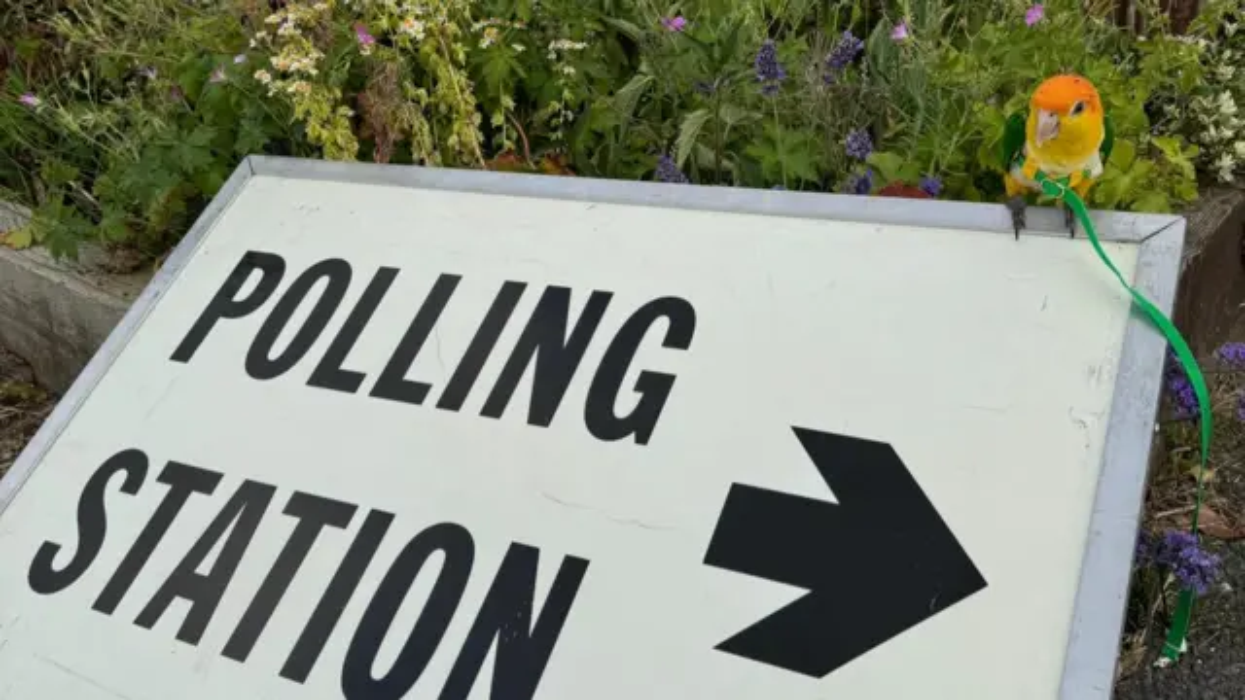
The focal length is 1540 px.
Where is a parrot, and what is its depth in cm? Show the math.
Pixel: (1057, 142)
Opposite edges: (1016, 238), (1086, 78)
Apparent span = sqrt((1086 - 1016)^2 + (238 - 78)^2) = 175 px
True span ≈ 14.1 cm
Depth = focal length * true span / apparent span = 1540 * 14.1 / 175 = 124.1 cm
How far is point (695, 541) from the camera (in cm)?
121.4
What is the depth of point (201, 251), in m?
1.638
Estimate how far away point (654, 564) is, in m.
1.212
